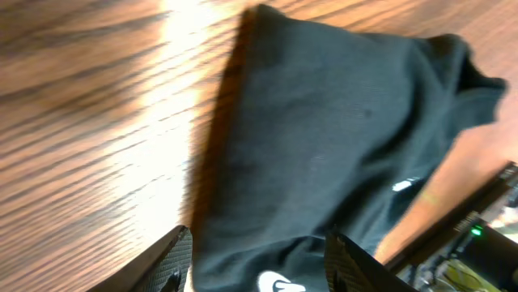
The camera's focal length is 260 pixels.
(1) In the wrist view, how should the gripper be shifted to sit in line with the fabric near (x=358, y=102)? In m, please. Positive means right and down.
Solution: 0.047, -0.037
(2) From the tips of the fingers, how far forward along the approach axis is the fabric near (x=358, y=102)? In m, please.
Solution: 0.048
